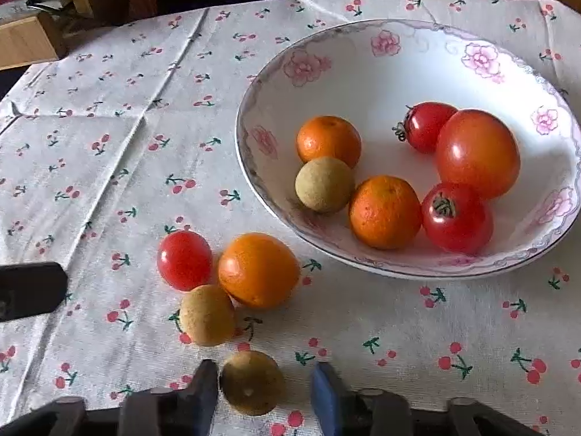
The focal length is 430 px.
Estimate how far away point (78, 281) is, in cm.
21.9
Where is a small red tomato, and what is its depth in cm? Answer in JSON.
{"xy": [457, 220], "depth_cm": 15.3}
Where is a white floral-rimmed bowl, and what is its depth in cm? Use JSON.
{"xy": [359, 71], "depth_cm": 23.8}
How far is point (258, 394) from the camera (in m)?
0.14
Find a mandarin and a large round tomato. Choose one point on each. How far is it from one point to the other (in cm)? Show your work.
Mandarin: pixel (384, 210), depth ~ 16.7 cm
Large round tomato: pixel (476, 149), depth ~ 16.2 cm
Offset across the image ~ 5.1 cm
Depth offset = 16.7 - 16.2 = 0.5 cm
Distance = sqrt(offset across the image**2 + depth offset**2) = sqrt(5.1**2 + 0.5**2) = 5.1 cm
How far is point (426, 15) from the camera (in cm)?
26.0
